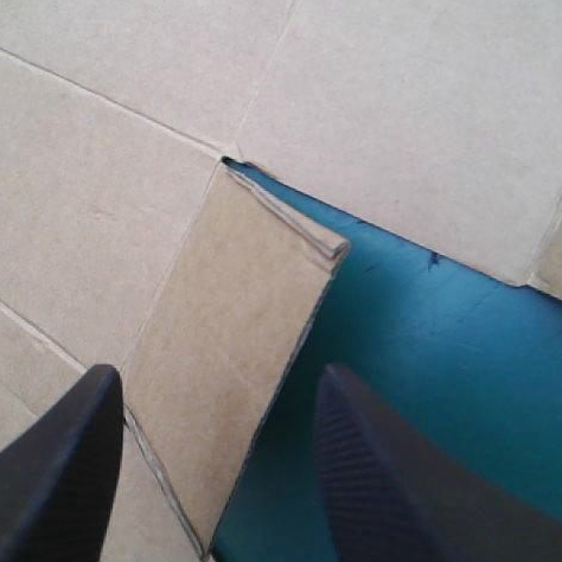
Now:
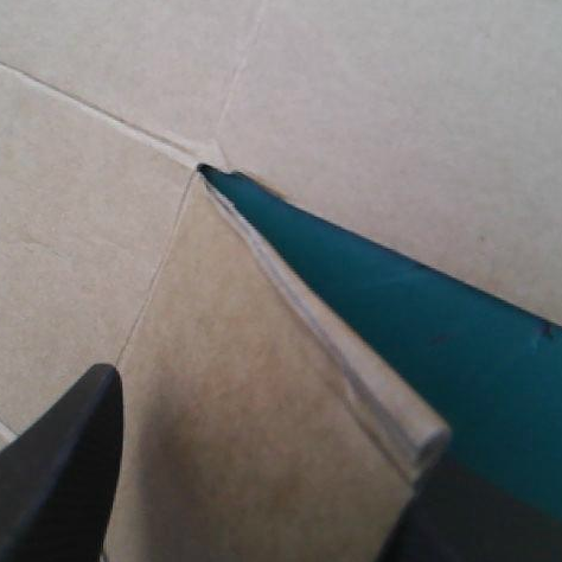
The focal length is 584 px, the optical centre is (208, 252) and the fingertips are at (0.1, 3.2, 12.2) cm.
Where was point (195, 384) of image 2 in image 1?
[212, 284]
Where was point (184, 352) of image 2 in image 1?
[204, 270]
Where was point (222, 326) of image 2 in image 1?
[232, 244]
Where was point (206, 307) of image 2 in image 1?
[222, 237]
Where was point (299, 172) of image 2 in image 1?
[287, 162]
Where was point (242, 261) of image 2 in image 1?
[248, 203]
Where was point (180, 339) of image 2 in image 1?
[202, 263]
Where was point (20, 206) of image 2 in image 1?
[93, 187]
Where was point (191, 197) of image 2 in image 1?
[215, 178]
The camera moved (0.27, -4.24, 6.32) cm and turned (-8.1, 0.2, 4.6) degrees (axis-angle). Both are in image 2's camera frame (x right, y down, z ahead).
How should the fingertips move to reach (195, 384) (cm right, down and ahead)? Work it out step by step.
Match in image 1: (212, 284)
Lens distortion: small
Corrected for the turn = (212, 284) rotated by (8.1, -0.2, -4.6) degrees = (209, 201)
Parallax in y = 201 − 384 = -183 px
Pixels from centre = 201 − 252 = -51 px
Depth = (focal length × move down − pixels from centre × move ahead) / parallax = (584 × (-4.24) − (-51) × 6.32) / (-183) = (-2476.16 − (-322.32)) / (-183) = -2153.84 / (-183) = 11.8 cm
Right of the camera = (x − centre x) × depth / focal length = (195 − 208) × 11.8 / 584 = -0.3 cm
Down from the camera = (y − centre y) × depth / focal length = (384 − 252) × 11.8 / 584 = 2.7 cm
From the fingertips = (right, down, depth) − fingertips = (-0.3, 2.7, 11.8) − (0.1, 3.2, 12.2) = (-0.4, -0.5, -0.4) cm
Between the fingers? yes
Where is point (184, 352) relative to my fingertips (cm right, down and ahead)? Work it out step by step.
Match in image 1: (204, 270)
Lens distortion: small
Corrected for the turn = (204, 270) rotated by (8.1, -0.2, -4.6) degrees = (200, 188)
Parallax in y = 188 − 352 = -164 px
Pixels from centre = 188 − 252 = -64 px
Depth = (focal length × move down − pixels from centre × move ahead) / parallax = (584 × (-4.24) − (-64) × 6.32) / (-164) = (-2476.16 − (-404.48)) / (-164) = -2071.68 / (-164) = 12.6 cm
Right of the camera = (x − centre x) × depth / focal length = (184 − 208) × 12.6 / 584 = -0.5 cm
Down from the camera = (y − centre y) × depth / focal length = (352 − 252) × 12.6 / 584 = 2.2 cm
From the fingertips = (right, down, depth) − fingertips = (-0.5, 2.2, 12.6) − (0.1, 3.2, 12.2) = (-0.6, -1.0, 0.4) cm
Between the fingers? maybe
